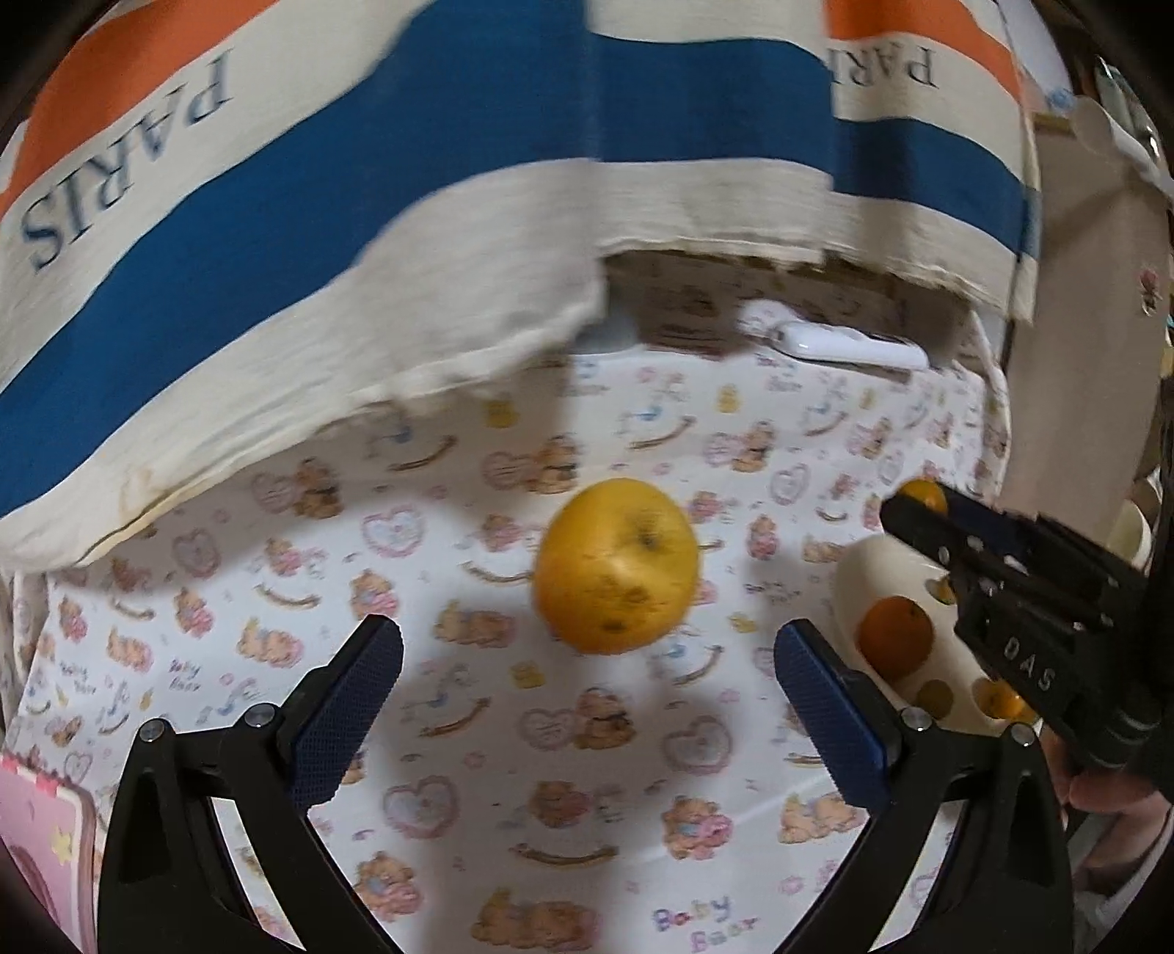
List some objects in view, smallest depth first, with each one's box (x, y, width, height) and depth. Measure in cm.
orange fruit: [897, 478, 51, 38]; 15.1 cm
orange fruit: [857, 596, 77, 88]; 19.4 cm
yellow round fruit: [533, 478, 167, 176]; 19.7 cm
white plate: [825, 534, 182, 201]; 27.6 cm

